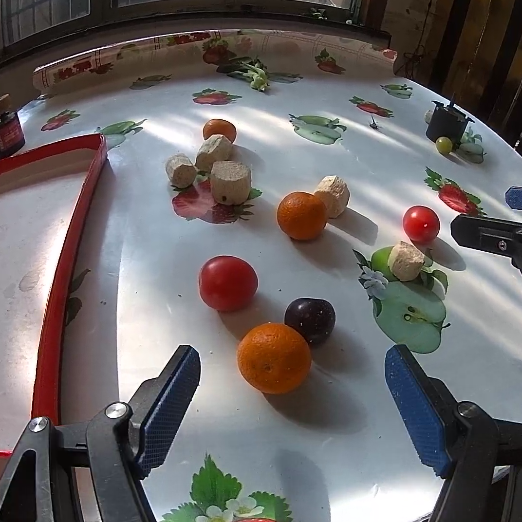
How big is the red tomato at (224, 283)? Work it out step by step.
Actual size ≈ 3.3 cm
Opposite edges: (198, 283), (257, 283)
Size in the image = 257 − 198 = 59 px
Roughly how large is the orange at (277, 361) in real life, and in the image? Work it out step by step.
Actual size ≈ 3.5 cm
Opposite edges: (248, 332), (299, 384)
Size in the image = √((299 − 248)² + (384 − 332)²) = 73 px
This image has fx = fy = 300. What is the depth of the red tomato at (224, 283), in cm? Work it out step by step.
Distance from the camera = focal length × actual size / size in the image = 300 × 3.3 / 59 = 16.8 cm
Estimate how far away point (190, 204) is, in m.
0.231
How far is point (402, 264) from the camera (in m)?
0.203
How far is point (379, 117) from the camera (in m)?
0.428
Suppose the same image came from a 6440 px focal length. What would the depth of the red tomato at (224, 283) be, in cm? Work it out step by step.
Distance from the camera = focal length × actual size / size in the image = 6440 × 3.3 / 59 = 360.2 cm
